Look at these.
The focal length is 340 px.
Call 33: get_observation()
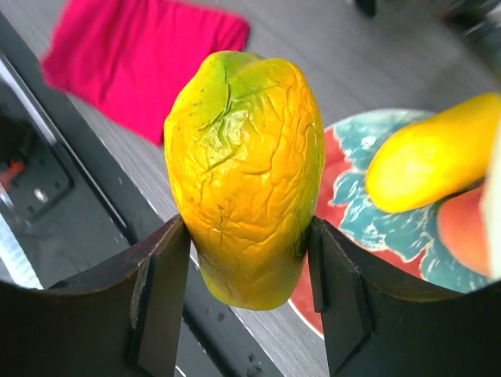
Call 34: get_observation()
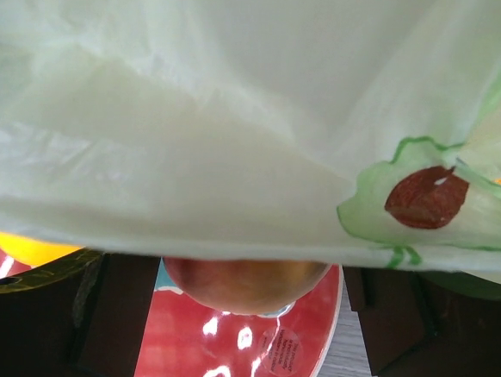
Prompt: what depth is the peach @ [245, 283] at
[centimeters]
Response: 11.1

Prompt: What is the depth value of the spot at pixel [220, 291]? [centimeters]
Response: 11.4

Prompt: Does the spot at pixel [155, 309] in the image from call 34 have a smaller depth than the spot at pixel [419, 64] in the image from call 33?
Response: yes

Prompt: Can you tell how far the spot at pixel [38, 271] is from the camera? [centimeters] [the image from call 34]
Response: 8.6

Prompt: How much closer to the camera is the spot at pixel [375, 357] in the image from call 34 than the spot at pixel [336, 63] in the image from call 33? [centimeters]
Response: 24.0

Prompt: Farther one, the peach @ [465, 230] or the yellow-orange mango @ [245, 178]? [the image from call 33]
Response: peach

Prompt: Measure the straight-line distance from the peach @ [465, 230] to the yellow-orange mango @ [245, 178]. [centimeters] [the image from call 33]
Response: 19.2

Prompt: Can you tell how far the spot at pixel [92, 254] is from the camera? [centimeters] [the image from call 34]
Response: 10.1

